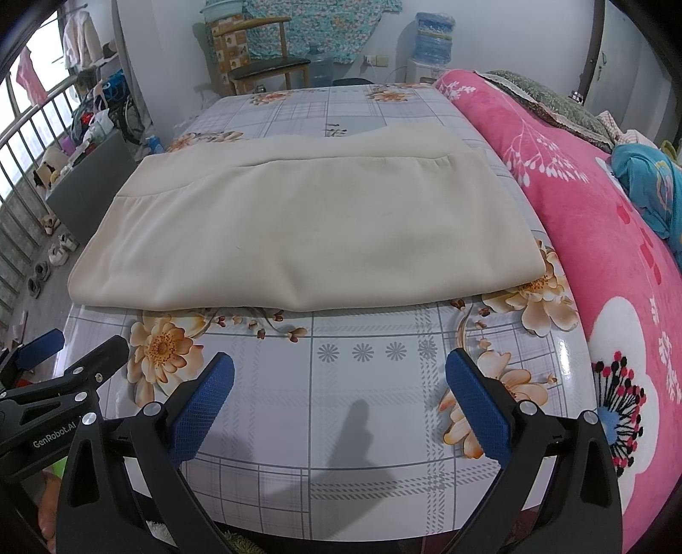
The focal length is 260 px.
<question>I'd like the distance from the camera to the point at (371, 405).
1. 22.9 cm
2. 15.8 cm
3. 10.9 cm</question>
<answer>2</answer>
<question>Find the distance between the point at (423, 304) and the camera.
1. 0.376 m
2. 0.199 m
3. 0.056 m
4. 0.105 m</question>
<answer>2</answer>
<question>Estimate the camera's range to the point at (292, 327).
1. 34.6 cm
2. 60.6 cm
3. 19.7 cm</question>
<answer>3</answer>
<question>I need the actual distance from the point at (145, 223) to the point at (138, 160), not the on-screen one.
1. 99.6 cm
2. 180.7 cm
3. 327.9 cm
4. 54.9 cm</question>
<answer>2</answer>
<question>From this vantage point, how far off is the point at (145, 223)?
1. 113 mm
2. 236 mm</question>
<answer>2</answer>
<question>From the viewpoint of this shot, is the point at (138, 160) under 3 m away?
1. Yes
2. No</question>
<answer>1</answer>
